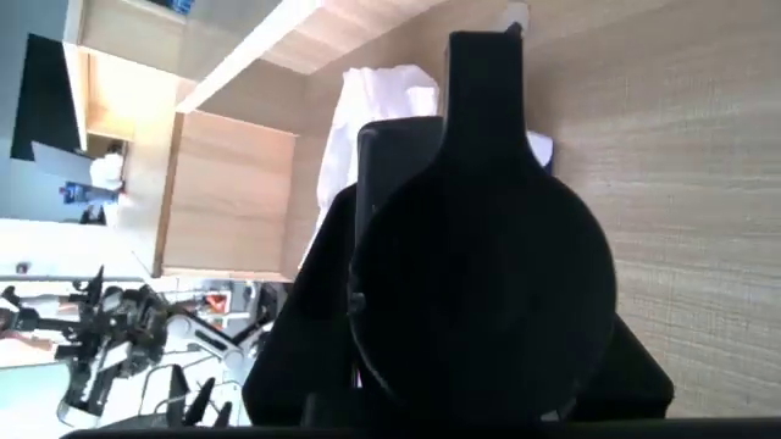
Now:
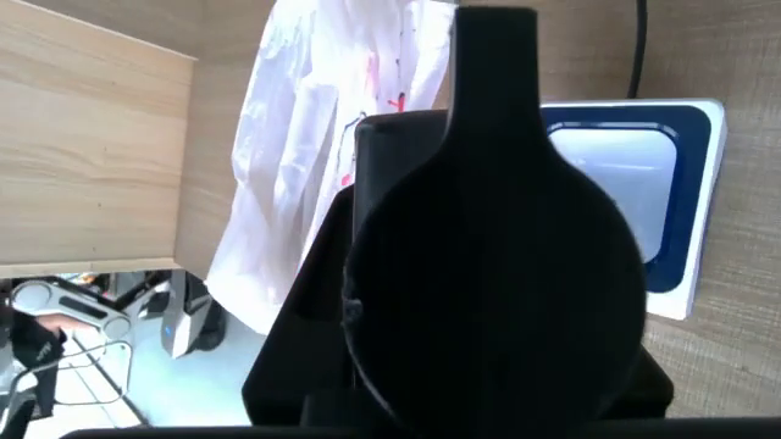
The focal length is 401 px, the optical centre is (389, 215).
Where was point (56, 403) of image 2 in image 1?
hidden
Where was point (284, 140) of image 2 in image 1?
[348, 178]
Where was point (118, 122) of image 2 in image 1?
[250, 179]
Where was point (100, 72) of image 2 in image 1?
[241, 149]
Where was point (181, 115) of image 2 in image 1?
[287, 173]
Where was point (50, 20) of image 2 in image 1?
[218, 121]
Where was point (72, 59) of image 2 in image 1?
[227, 142]
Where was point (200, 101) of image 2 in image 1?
[300, 163]
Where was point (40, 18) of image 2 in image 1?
[213, 121]
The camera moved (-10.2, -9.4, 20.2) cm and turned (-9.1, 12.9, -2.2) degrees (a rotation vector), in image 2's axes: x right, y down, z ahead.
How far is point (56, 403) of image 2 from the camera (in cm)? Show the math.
Same point in image 1: hidden, so can't triangulate
Estimated depth ≈ 243.7 cm
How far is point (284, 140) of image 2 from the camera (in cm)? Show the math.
Same point in image 1: (348, 178)
Lens distortion: small
Without the rotation = (348, 178) rotated by (9.1, -12.9, 2.2) degrees = (253, 105)
Parallax in y = 105 - 140 = -35 px
Pixels from centre = 105 - 215 = -110 px
Depth = (focal length * move down - pixels from centre * move ahead) / parallax = (401 * (-9.4) - (-110) * 20.2) / (-35) = (-3769.4 - (-2222)) / (-35) = -1547.4 / (-35) = 44.2 cm
